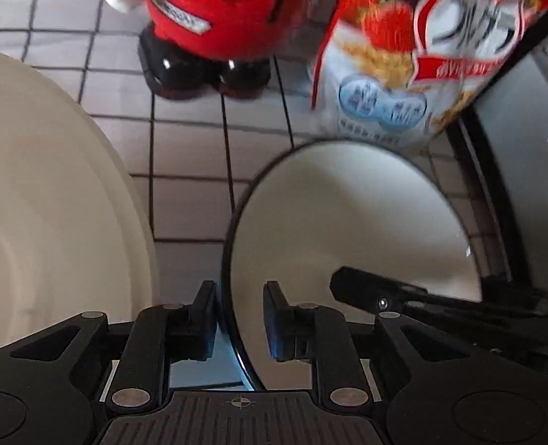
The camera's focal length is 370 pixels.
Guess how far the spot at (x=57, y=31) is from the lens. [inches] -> 7.5 in
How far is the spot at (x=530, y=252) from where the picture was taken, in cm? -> 25.9 cm
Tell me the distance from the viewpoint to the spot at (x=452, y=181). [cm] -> 31.2 cm
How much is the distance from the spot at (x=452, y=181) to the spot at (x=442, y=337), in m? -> 0.268 m
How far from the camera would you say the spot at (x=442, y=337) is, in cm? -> 8.3 cm
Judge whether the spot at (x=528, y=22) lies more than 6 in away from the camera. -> Yes
